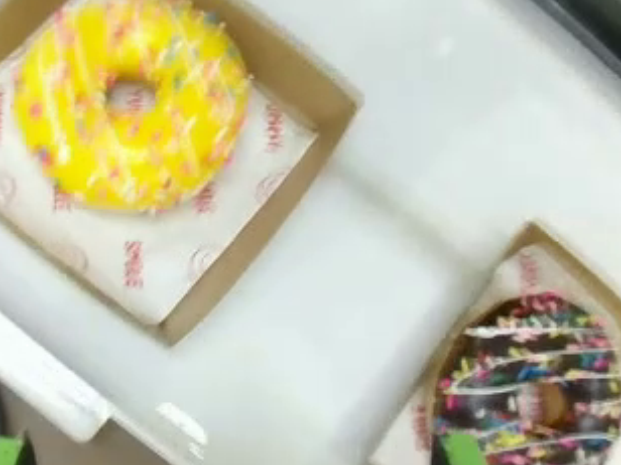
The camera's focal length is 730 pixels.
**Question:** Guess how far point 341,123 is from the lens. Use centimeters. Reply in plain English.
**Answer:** The camera's distance to point 341,123 comes out to 29.9 centimeters.

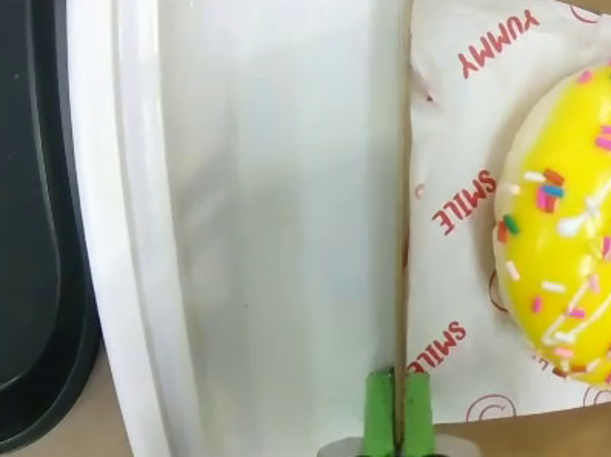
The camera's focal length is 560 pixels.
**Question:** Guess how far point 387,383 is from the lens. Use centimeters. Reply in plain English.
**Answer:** The camera's distance to point 387,383 comes out to 14.5 centimeters.

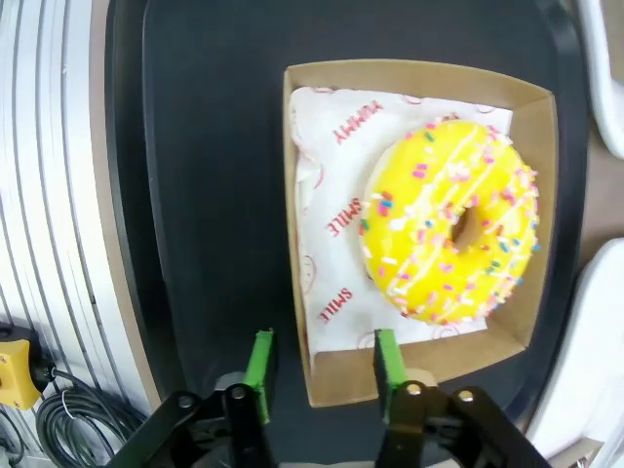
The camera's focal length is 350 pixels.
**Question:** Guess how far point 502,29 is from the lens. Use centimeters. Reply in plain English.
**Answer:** The camera's distance to point 502,29 comes out to 15.7 centimeters.

